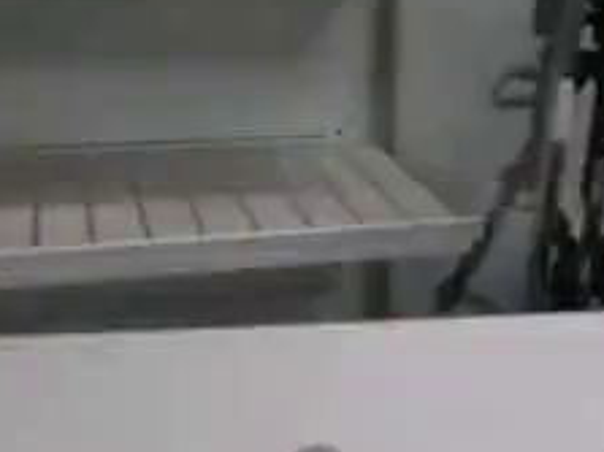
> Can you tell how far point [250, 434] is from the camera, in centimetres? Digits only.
46.8
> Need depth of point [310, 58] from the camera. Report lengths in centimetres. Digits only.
128.3
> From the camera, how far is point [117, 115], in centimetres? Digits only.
123.1
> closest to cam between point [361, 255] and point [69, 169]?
point [361, 255]
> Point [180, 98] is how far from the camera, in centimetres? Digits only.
124.8
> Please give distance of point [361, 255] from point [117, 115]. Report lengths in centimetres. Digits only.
44.8
